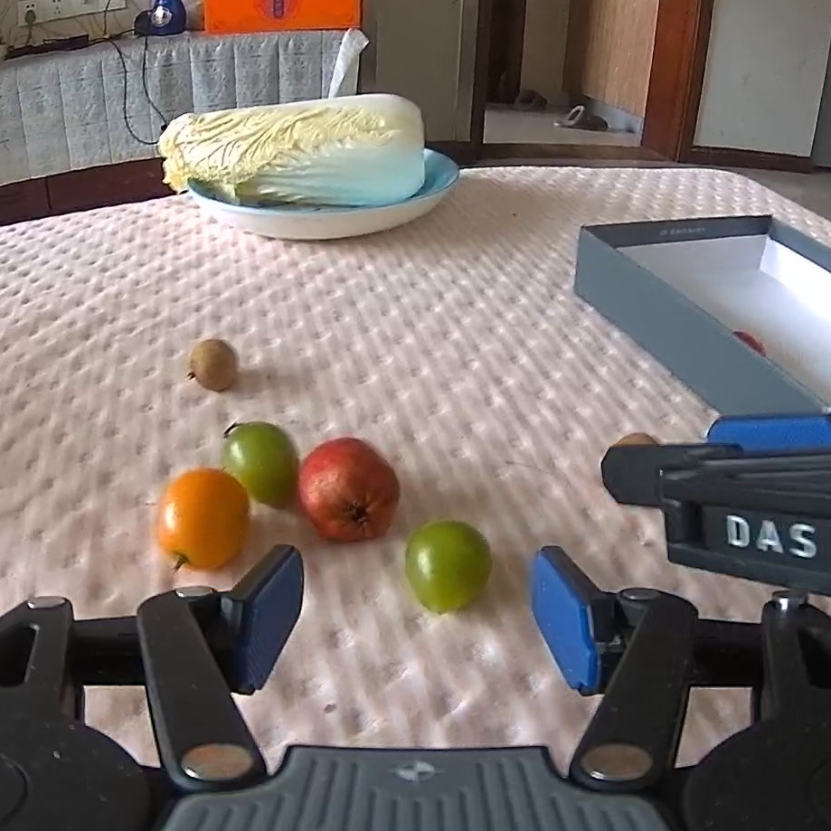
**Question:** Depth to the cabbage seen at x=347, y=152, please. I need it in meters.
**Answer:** 0.442 m

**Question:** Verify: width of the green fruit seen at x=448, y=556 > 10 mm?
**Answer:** Yes

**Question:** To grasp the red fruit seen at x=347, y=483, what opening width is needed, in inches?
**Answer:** 1.3 in

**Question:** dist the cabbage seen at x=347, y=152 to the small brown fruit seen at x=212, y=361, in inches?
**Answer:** 8.7 in

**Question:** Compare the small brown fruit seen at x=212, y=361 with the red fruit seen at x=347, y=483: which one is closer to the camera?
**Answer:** The red fruit

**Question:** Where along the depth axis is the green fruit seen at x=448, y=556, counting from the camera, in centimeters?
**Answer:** 19.8 cm

